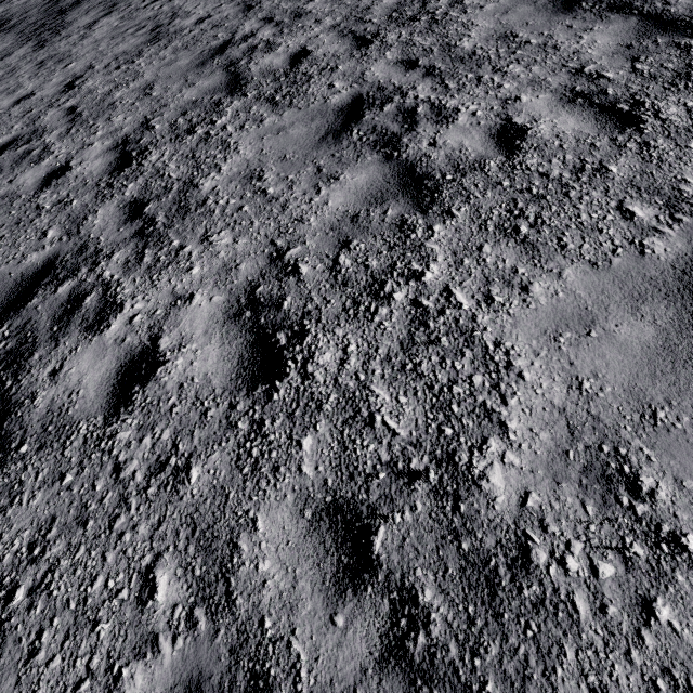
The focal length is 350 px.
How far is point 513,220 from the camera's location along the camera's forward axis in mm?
2885

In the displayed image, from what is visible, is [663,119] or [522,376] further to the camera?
[663,119]

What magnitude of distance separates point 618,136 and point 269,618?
4.68 meters

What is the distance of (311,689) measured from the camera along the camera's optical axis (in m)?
1.54

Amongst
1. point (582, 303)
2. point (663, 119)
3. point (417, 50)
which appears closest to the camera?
point (582, 303)

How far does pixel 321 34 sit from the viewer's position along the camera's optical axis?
6.02 m

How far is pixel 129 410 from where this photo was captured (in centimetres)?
249

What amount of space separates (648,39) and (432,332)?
4.94 metres

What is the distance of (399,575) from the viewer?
1710 millimetres

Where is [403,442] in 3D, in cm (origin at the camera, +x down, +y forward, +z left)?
(57, 205, -34)

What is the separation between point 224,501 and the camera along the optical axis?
2.04m

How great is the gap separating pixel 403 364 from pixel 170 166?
161 inches

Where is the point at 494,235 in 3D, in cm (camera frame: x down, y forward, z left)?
(-91, 283, -121)

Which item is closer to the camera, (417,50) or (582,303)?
(582,303)

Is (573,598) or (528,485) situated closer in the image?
(573,598)

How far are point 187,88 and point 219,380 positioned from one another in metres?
5.77

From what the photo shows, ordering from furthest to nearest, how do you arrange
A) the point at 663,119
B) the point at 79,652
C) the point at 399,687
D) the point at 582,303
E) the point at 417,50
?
the point at 417,50
the point at 663,119
the point at 582,303
the point at 79,652
the point at 399,687

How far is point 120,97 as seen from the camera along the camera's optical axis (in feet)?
19.7

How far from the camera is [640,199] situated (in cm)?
279

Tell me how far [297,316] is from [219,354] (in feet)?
2.15

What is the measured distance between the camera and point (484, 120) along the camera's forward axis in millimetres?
3748

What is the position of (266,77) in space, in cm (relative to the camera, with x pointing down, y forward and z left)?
(-419, 539, 124)

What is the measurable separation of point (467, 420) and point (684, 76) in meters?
4.55
